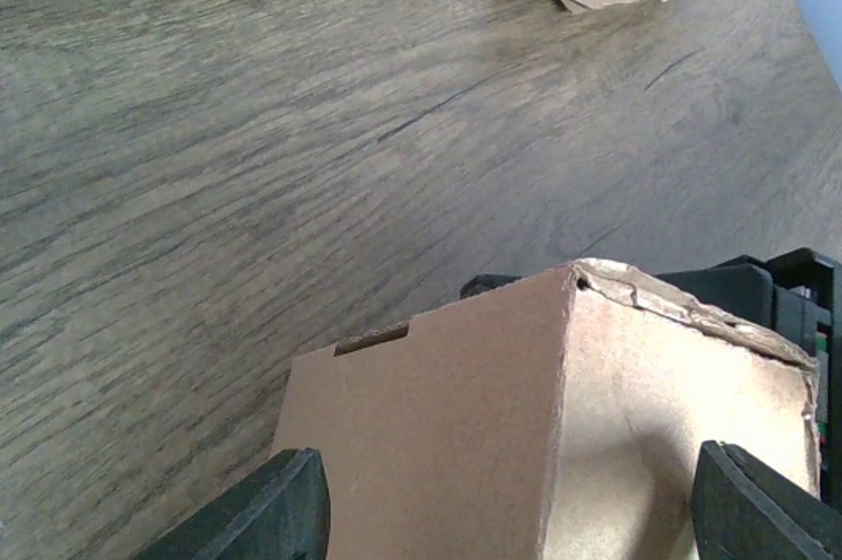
Prompt: To get the wood grain at <271, 142> farther from the gripper, should someone slide it left or right in the camera image?
Response: left

Prompt: Sideways bump of the wood grain at <271, 142> with the gripper: leading edge is right or left, camera view?
Response: left

